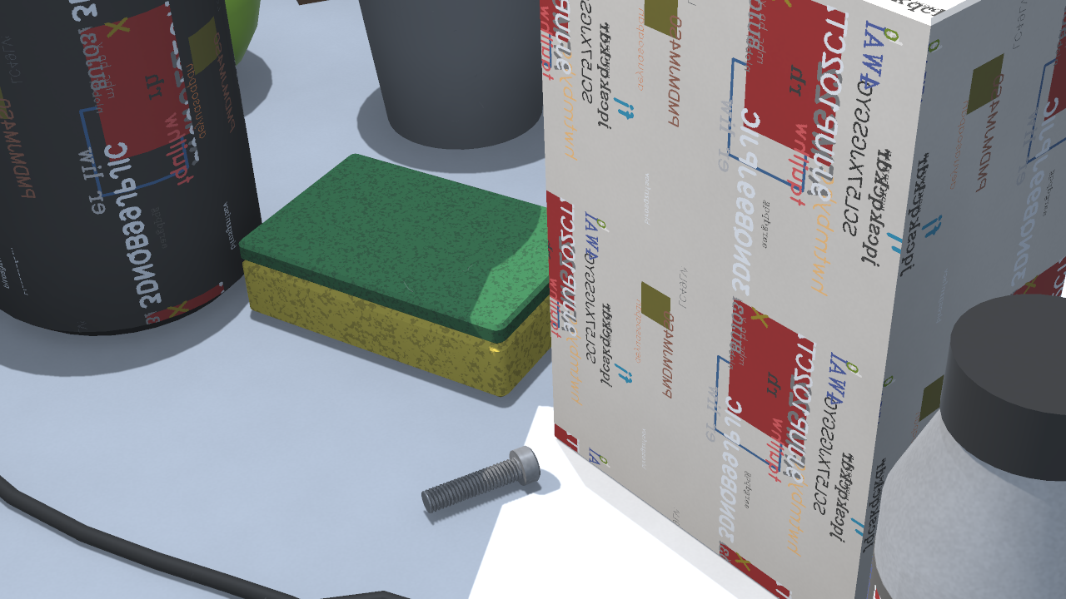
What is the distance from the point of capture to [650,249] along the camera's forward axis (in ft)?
1.057

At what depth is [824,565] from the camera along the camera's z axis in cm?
32.2

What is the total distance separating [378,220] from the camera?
429 millimetres

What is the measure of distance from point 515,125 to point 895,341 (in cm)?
25.1

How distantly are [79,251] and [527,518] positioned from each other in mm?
144

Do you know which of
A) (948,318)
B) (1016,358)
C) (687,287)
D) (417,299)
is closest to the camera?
(1016,358)

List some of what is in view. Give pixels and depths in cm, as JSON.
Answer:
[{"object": "sponge", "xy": [410, 271], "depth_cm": 40.7}]

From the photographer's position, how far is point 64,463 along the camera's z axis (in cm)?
38.6

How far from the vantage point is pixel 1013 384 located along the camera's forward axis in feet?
0.732

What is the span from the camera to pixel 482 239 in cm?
41.9

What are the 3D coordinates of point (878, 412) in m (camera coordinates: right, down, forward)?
(0.066, 0.022, 0.288)

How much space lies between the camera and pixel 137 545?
1.169 ft

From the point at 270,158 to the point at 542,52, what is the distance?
0.207m

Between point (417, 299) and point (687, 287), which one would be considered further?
point (417, 299)

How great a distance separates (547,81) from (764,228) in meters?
0.064

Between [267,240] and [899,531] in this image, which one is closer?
[899,531]

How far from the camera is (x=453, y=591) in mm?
346

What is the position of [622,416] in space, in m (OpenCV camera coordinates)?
(0.021, 0.028, 0.358)
